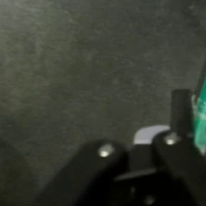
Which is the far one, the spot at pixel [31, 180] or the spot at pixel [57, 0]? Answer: spot at pixel [31, 180]
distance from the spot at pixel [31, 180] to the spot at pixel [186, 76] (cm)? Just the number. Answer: 11.1
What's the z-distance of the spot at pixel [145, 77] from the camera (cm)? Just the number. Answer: 22.9
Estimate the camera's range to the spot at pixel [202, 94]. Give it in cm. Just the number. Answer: 22.2
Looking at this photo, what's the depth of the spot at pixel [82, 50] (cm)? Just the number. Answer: 23.0
